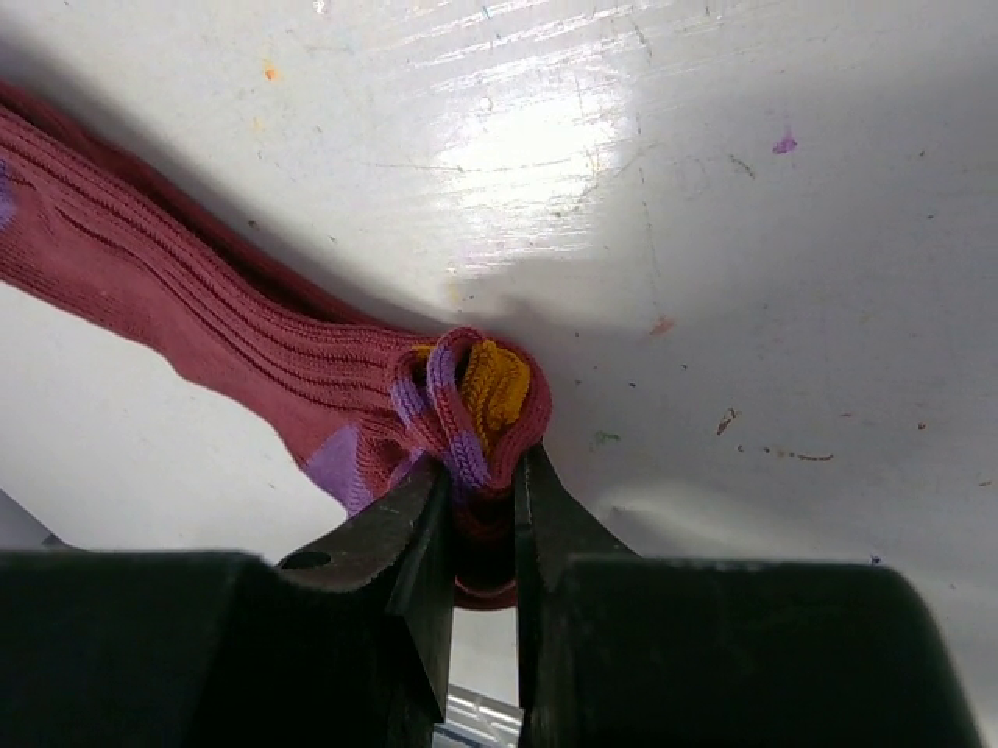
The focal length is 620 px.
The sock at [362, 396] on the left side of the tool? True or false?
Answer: True.
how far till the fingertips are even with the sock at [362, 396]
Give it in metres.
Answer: 0.019 metres from the fingertips.
